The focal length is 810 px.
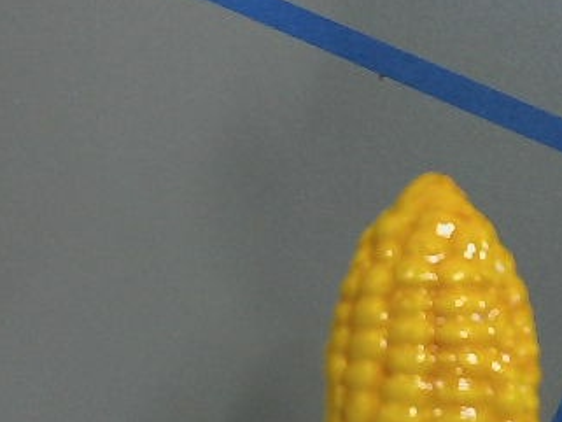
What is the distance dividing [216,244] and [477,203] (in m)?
0.090

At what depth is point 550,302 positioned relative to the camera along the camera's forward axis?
0.258m

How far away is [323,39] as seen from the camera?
277mm

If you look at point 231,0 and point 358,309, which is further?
point 231,0

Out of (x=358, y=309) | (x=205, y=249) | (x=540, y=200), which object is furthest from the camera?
(x=205, y=249)

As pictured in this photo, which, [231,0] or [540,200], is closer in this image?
[540,200]

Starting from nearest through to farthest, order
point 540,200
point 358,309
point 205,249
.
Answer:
1. point 358,309
2. point 540,200
3. point 205,249

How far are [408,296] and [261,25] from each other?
0.169m

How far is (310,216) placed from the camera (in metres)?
0.274

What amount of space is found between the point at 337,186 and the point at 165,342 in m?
0.080

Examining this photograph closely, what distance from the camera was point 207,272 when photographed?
11.03 inches

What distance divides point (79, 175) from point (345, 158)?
9.4 cm

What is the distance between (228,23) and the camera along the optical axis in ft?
0.929

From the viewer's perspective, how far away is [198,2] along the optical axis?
0.937 ft

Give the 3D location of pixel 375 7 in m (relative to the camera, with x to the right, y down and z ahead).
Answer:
(0.032, -0.068, 0.274)

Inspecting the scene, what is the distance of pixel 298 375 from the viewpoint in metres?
0.273

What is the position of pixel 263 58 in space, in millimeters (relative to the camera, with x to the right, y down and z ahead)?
(-6, -52, 280)

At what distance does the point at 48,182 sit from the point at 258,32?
0.297ft

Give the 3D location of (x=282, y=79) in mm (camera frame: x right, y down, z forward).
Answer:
(1, -45, 279)

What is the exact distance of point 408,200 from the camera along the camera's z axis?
146mm

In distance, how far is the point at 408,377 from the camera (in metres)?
0.129

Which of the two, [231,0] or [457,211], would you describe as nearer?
[457,211]

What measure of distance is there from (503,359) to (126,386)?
18.1 cm
